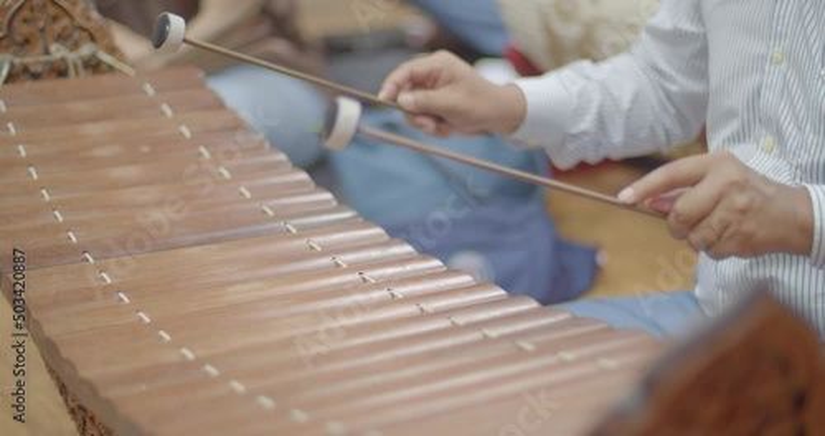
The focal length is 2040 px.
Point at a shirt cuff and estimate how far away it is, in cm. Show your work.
Pixel: (543, 113)
Opposite edges: (540, 146), (546, 76)
Size in the image = √((546 - 540)² + (146 - 76)²) = 70 px
Real size ≈ 7.5 cm
Depth = focal length · real size / size in the image = 2040 · 7.5 / 70 = 218.6 cm
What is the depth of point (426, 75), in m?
2.163
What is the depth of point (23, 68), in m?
2.223
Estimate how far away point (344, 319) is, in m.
1.748
